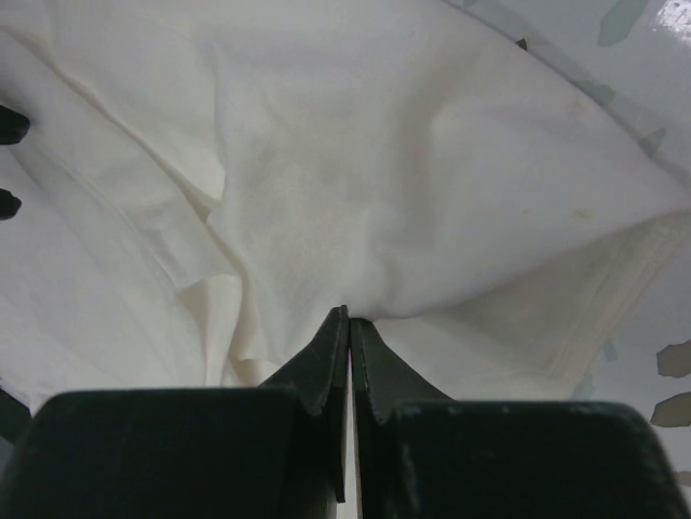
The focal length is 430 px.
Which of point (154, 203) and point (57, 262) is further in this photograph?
point (57, 262)

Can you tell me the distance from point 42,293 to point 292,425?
0.318 metres

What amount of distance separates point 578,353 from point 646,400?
0.094 feet

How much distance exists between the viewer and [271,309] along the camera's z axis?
0.537 ft

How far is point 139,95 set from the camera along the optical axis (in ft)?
0.510

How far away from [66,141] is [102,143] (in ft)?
0.053

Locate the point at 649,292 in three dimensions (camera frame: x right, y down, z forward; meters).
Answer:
(0.088, 0.008, 0.125)

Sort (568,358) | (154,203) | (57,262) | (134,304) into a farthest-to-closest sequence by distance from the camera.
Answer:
(57,262), (134,304), (154,203), (568,358)

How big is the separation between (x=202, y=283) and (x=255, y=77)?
0.302 feet

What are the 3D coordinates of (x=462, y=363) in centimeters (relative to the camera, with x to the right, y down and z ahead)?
(4.2, 3.7, 16.3)

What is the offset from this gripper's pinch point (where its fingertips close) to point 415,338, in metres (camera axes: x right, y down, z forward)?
(0.025, 0.010, 0.013)

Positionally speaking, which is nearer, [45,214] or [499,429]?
[499,429]

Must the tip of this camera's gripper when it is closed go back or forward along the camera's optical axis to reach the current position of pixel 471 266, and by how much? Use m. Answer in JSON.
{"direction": "back", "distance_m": 0.022}

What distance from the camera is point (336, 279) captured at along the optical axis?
0.483 ft

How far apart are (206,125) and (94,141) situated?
59 millimetres

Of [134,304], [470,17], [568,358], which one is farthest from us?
[134,304]

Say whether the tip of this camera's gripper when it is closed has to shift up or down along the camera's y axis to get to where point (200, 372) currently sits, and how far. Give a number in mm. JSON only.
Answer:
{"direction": "down", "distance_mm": 34}

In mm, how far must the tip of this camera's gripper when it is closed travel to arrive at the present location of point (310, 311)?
18

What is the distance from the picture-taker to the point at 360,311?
0.149 meters

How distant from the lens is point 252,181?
0.135 metres

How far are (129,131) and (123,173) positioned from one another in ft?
0.057

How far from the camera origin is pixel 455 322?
15.2 cm

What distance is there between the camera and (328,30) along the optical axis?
0.115 metres

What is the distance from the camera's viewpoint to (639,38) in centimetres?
9.7

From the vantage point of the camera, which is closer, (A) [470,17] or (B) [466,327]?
(A) [470,17]

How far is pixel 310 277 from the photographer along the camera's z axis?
0.150m

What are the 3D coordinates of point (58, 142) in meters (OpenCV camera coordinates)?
(-0.123, -0.052, 0.175)
